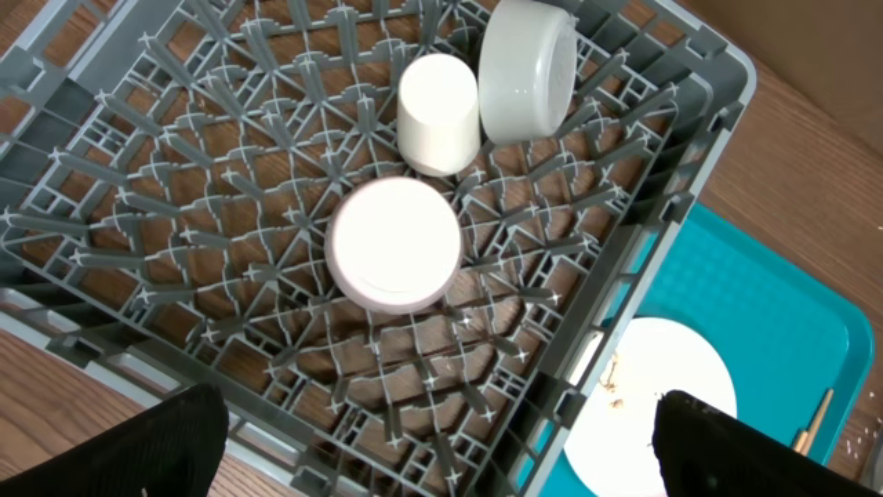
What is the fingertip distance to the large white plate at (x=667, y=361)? roughly 17.0 inches
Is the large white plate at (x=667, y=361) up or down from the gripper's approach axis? down
